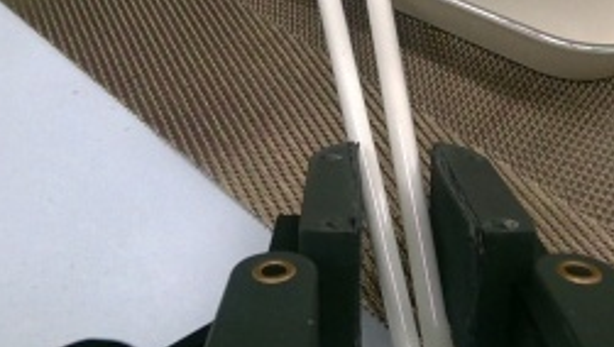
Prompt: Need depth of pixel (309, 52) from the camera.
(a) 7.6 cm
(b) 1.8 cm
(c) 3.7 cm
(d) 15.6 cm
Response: (d) 15.6 cm

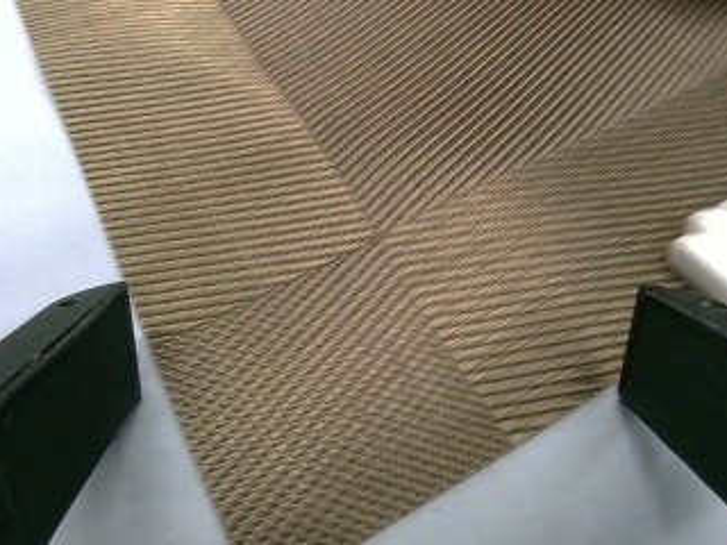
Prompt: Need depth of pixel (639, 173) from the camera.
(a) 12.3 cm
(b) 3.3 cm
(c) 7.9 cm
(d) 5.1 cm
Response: (a) 12.3 cm

